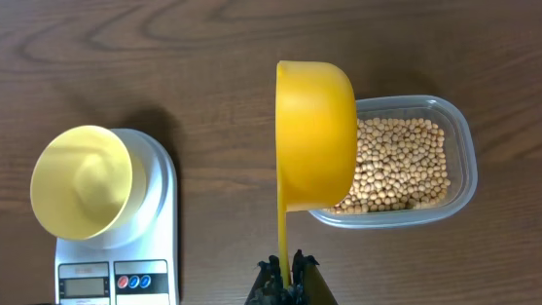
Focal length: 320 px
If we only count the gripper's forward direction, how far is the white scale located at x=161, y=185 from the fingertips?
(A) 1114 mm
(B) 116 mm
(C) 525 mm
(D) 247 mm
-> (D)
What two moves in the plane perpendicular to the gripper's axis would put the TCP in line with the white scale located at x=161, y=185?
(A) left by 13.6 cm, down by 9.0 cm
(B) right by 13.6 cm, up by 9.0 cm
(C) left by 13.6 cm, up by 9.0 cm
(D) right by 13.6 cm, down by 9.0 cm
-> (A)
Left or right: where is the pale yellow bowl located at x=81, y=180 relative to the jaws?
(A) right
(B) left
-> (B)
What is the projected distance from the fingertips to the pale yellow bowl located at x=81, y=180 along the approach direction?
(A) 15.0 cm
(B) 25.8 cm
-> (B)
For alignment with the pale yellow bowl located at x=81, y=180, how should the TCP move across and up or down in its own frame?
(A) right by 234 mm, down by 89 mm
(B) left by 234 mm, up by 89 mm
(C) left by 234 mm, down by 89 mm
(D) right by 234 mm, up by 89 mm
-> (C)
